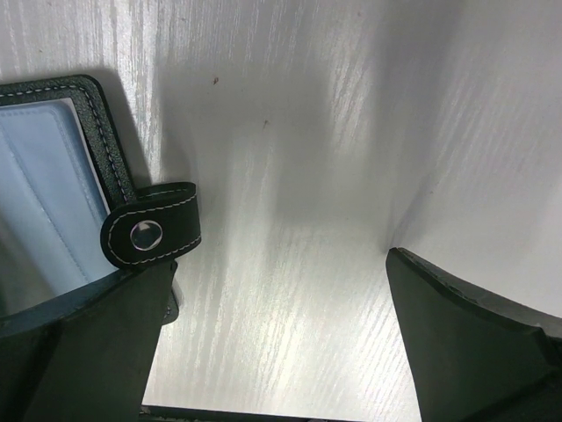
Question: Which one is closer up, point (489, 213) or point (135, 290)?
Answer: Point (135, 290).

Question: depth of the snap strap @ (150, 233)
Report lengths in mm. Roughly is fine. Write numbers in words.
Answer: One hundred twenty millimetres.

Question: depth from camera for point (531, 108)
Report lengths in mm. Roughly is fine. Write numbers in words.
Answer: One hundred twenty-five millimetres.

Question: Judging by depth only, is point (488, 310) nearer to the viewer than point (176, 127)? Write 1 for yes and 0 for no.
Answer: 1

